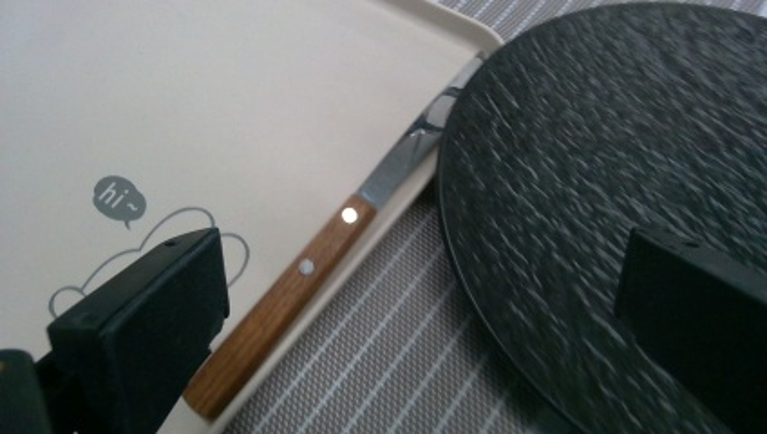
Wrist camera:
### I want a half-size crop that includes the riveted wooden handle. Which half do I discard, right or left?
right

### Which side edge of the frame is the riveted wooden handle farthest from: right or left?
right

